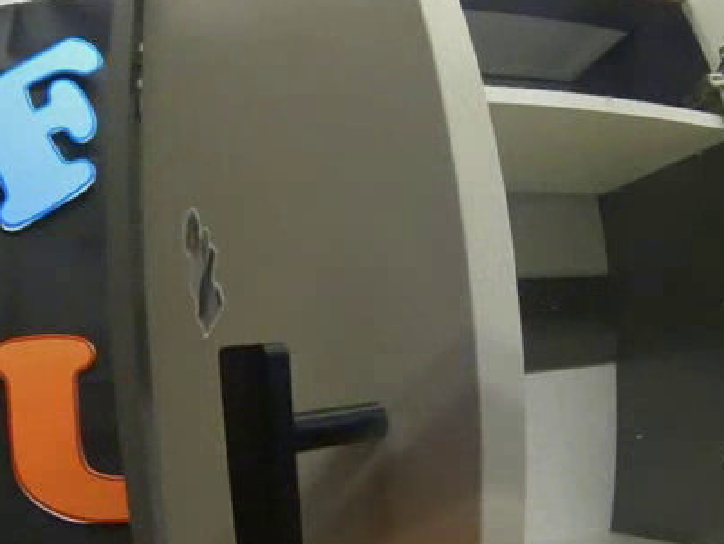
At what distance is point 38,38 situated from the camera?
763mm

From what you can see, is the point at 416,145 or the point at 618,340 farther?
the point at 618,340

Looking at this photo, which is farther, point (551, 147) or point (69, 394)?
point (69, 394)

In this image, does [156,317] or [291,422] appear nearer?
[291,422]

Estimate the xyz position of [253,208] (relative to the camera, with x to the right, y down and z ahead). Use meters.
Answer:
(-0.038, -0.026, 0.204)

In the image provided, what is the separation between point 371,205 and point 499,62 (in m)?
0.57

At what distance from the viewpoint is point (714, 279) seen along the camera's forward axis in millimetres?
483

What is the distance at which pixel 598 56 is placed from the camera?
60.1cm

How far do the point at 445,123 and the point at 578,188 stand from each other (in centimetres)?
55.9

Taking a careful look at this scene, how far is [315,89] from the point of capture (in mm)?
175

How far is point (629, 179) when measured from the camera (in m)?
0.60

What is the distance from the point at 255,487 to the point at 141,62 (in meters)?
0.32

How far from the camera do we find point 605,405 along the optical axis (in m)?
0.65

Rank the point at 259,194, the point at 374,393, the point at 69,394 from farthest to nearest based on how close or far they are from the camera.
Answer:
the point at 69,394 → the point at 259,194 → the point at 374,393

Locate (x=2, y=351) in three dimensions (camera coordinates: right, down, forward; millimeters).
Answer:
(-458, 104, 632)

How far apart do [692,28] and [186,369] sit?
54.7 centimetres

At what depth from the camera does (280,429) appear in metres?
0.11

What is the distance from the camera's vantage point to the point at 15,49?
750 millimetres

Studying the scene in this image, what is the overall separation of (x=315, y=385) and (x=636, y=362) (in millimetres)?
565

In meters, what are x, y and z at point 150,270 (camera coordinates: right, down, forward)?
(-0.110, -0.003, 0.288)

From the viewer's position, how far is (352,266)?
0.16 m

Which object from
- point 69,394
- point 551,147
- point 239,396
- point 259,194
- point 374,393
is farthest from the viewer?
point 69,394

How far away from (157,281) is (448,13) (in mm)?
205
